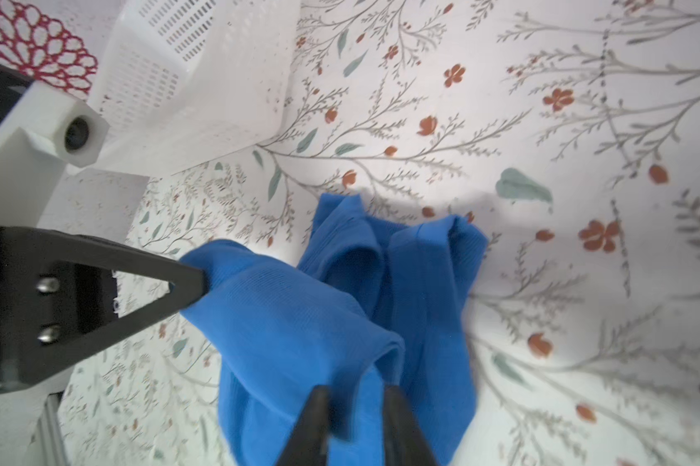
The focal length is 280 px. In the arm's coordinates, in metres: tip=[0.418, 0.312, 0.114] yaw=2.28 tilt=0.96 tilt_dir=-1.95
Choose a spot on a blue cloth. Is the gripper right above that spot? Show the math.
Blue cloth: pixel (321, 333)
Where the gripper would land: (353, 401)
Offset right in the picture: about -0.014 m
Offset up in the picture: about 0.021 m
Picture right, in the arm's axes = (cos(yaw), sin(yaw)) = (cos(2.28), sin(2.28)) = (-0.651, 0.759)
Picture up, in the arm's axes = (-sin(yaw), cos(yaw)) = (-0.759, -0.651)
Move = offset right * picture right + offset up * picture up = -0.014 * (-0.651, 0.759) + 0.021 * (-0.759, -0.651) = (-0.007, -0.024) m
New position = tip + move = (0.418, 0.312) + (-0.007, -0.024) = (0.411, 0.288) m
Length of the move = sqrt((-0.007)^2 + (-0.024)^2) = 0.025 m
Lined up (within 0.02 m)? 0.025 >= 0.02, so no
